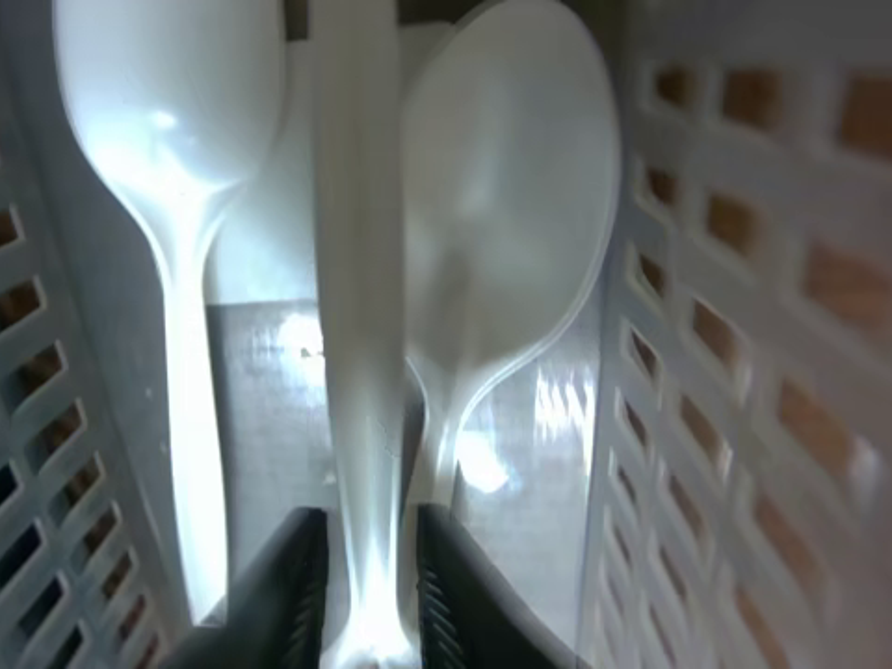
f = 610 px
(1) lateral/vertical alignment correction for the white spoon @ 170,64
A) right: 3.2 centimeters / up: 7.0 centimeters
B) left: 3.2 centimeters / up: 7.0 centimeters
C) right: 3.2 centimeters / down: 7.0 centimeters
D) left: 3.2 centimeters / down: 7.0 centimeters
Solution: B
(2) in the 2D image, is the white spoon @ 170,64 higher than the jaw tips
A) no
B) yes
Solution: B
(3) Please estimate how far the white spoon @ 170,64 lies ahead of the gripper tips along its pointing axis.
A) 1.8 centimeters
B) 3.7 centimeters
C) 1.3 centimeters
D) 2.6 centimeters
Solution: B
